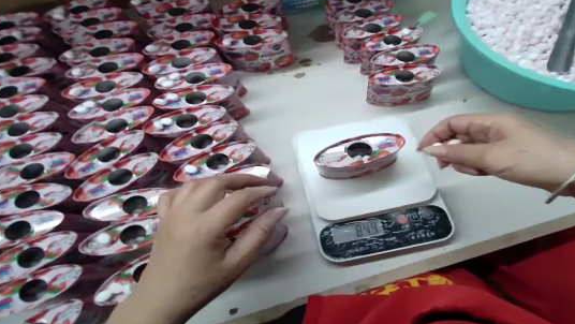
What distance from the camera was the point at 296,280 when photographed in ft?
1.22

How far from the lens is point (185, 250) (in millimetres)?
249

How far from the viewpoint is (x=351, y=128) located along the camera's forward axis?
1.270 feet

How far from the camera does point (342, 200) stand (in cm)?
35.9

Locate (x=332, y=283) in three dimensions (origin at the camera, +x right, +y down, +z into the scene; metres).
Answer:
(0.050, 0.168, 0.362)

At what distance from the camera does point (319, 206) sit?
0.36 m

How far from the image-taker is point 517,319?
0.492 ft

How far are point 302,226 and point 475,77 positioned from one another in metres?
0.34

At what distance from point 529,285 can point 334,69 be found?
1.466 feet

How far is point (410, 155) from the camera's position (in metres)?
0.36

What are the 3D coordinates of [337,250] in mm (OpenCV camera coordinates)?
(55, 122, 356)

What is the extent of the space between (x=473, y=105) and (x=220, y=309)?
431 mm

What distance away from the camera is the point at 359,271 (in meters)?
0.36

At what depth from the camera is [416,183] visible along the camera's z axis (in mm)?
351

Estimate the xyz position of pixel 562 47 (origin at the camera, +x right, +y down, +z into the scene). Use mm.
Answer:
(308, -170, 314)
